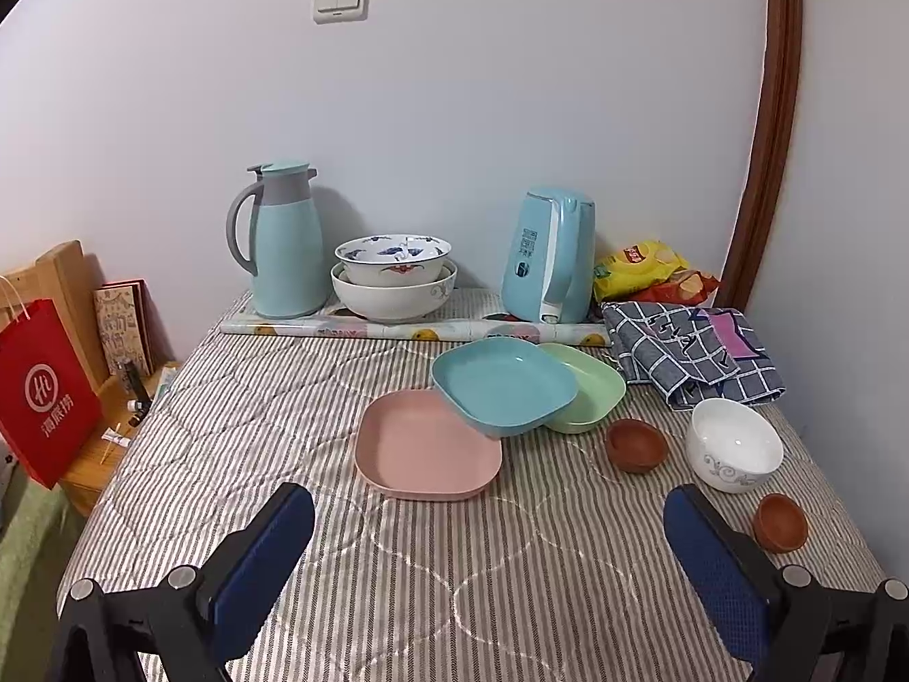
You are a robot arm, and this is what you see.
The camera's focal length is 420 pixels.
Is a small leftward camera yaw a good way to centre the green plate at (600, 387)? Return JSON. -> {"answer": "no"}
If you swept your gaze across the photo from one side edge to the other, which edge, left or right, should you start from to reach the green plate at (600, 387) as early as possible? Return JSON. -> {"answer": "right"}
